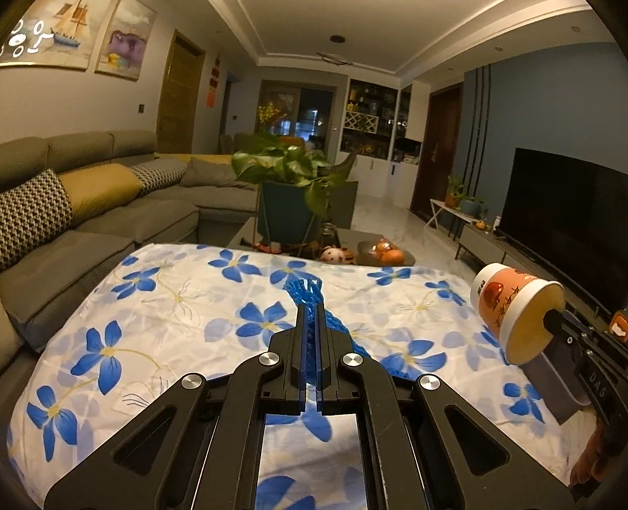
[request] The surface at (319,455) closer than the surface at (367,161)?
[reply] Yes
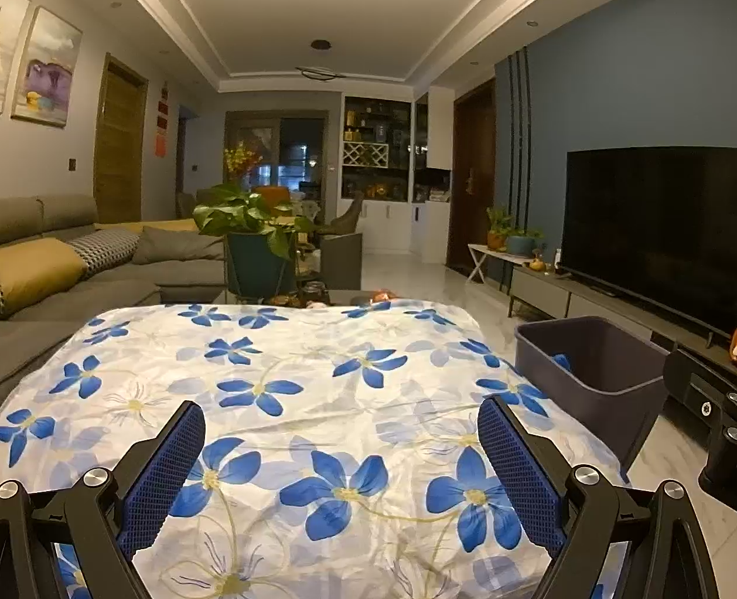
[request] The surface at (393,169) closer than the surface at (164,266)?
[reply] No
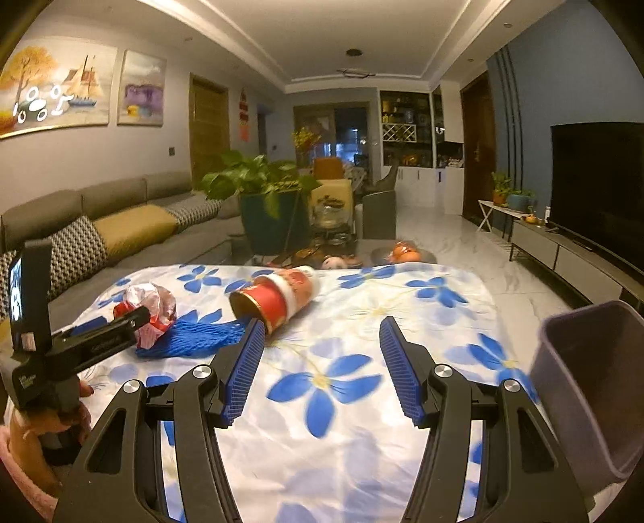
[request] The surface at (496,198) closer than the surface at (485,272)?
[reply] No
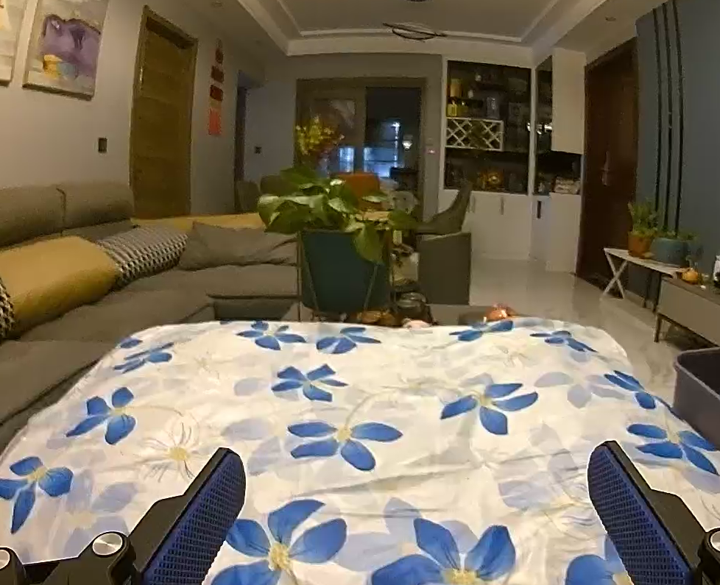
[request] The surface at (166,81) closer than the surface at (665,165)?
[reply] No
